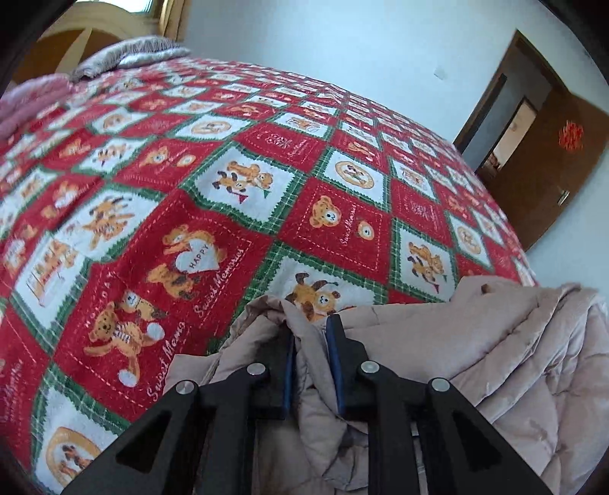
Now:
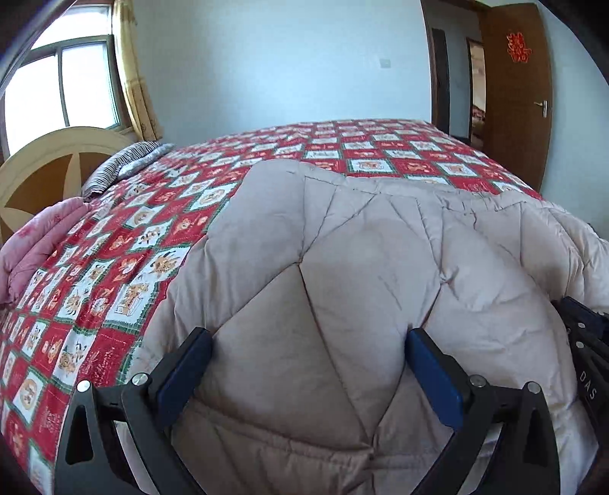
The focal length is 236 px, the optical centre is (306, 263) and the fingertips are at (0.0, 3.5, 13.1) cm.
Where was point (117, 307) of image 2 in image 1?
[31, 274]
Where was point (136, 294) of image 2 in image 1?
[57, 265]
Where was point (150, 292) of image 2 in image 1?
[76, 273]
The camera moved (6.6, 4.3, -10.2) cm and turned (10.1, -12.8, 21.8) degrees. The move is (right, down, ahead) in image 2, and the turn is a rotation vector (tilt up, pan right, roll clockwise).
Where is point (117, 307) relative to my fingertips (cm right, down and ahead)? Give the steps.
Same point in image 1: (31, 274)
Lens distortion: too large to triangulate
Depth ≈ 21.1 cm
Right of the camera ≈ -22.7 cm
Down from the camera ≈ 5.3 cm
From the fingertips = (right, down, depth) - fingertips = (-22.7, 5.3, 21.1) - (0.0, 3.5, 13.1) = (-22.7, 1.8, 8.0) cm
Between the fingers? no
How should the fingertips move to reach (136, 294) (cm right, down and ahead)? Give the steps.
Same point in image 1: (57, 265)
Lens distortion: too large to triangulate
Depth ≈ 22.3 cm
Right of the camera ≈ -20.1 cm
Down from the camera ≈ 3.7 cm
From the fingertips = (right, down, depth) - fingertips = (-20.1, 3.7, 22.3) - (0.0, 3.5, 13.1) = (-20.1, 0.2, 9.2) cm
Between the fingers? no
